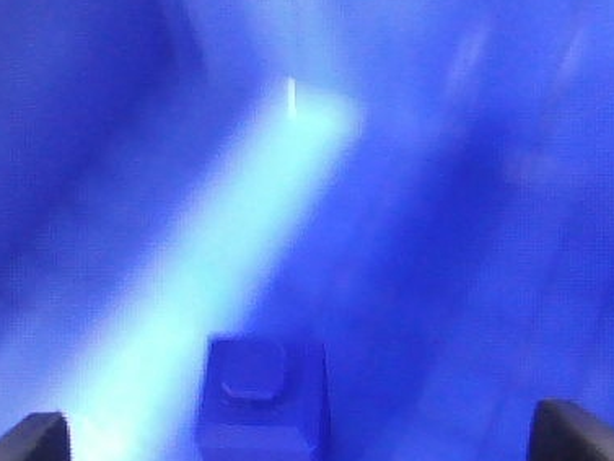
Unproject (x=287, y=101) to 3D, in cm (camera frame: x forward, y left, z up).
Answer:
(48.7, 1.2, 7.7)

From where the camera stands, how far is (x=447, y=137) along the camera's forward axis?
0.445 m

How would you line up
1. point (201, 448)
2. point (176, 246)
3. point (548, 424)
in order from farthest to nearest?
point (176, 246), point (201, 448), point (548, 424)

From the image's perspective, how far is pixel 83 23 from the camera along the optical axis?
0.405m

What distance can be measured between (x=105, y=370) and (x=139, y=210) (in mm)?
105

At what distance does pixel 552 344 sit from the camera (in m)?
0.390

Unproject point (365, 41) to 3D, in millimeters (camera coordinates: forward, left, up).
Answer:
(424, -30, 98)

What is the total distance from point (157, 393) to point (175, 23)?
0.698 feet

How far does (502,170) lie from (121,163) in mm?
215

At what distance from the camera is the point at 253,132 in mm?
495

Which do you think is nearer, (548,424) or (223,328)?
(548,424)

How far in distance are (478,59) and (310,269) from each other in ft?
0.445

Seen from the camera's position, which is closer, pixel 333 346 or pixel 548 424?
pixel 548 424

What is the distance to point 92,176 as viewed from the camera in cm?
44.9

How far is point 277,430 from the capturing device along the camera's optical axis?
299mm

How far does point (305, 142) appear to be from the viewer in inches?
19.28

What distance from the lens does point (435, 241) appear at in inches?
17.15

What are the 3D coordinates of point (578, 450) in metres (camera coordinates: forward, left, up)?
(0.101, -0.034, -0.028)

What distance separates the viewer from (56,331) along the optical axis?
412 millimetres

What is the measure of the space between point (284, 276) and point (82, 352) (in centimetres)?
11.1

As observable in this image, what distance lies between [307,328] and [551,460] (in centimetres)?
29.8

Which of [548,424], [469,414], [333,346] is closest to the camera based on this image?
[548,424]

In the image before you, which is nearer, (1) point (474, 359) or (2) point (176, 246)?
(1) point (474, 359)
